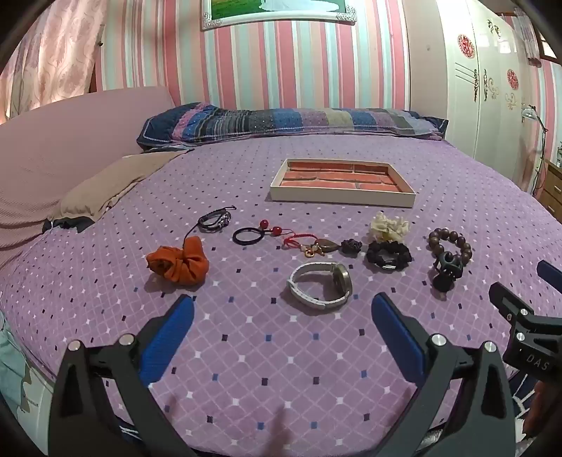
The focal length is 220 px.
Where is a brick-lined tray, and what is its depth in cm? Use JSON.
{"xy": [301, 180], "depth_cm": 58.2}
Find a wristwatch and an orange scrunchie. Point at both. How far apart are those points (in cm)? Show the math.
Wristwatch: pixel (342, 281), depth ~ 24.4 cm
Orange scrunchie: pixel (186, 267), depth ~ 26.9 cm
Difference across the image ~ 20.0 cm
Depth difference = 26.9 - 24.4 = 2.5 cm
Straight-line distance = sqrt(difference across the image**2 + depth difference**2) = sqrt(20.0**2 + 2.5**2) = 20.2 cm
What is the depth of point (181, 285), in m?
0.279
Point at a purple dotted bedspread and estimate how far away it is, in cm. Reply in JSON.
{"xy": [254, 354], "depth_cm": 20.7}
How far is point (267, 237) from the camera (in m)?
0.366
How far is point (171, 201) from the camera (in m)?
0.528
